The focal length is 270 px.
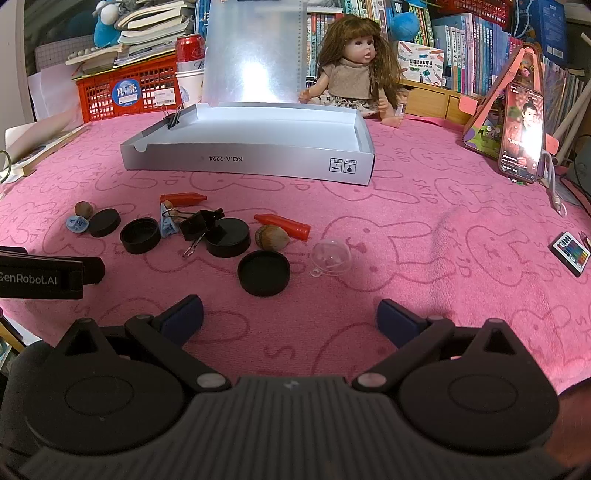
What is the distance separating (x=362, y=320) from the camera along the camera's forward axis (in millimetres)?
155

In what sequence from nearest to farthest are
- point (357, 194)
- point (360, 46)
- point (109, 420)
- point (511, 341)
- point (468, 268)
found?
point (109, 420) → point (511, 341) → point (468, 268) → point (357, 194) → point (360, 46)

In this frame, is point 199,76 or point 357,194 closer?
point 357,194

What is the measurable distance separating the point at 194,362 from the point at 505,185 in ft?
1.48

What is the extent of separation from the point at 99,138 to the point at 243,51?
0.36 meters

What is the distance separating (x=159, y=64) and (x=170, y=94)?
3.56 inches

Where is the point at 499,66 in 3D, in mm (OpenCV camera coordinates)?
(552, -451, 471)

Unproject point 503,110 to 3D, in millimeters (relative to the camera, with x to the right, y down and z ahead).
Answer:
(388, -230, 357)

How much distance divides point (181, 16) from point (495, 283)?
0.75 meters

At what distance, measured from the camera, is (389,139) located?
421 mm

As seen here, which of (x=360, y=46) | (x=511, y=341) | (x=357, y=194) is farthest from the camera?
(x=360, y=46)

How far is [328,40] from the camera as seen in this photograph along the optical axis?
1.471ft

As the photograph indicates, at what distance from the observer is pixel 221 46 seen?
19.41 inches

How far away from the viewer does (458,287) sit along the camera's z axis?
0.17 meters

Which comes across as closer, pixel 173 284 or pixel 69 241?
pixel 173 284

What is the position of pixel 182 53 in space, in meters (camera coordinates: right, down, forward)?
(-0.234, -0.387, 0.457)

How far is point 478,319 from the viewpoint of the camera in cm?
14.9

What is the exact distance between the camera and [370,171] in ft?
0.88

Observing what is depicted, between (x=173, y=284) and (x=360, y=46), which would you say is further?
(x=360, y=46)

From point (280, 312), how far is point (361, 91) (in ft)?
1.64

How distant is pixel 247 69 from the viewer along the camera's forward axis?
0.52 meters

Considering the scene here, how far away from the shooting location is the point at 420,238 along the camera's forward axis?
217mm

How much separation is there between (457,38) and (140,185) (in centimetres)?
72.6
